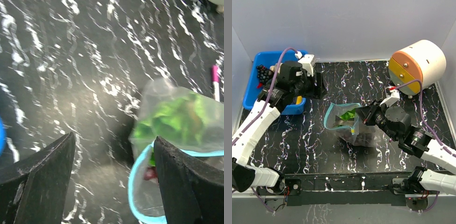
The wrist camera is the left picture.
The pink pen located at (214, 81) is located 44.3 centimeters from the end effector's fingertips.
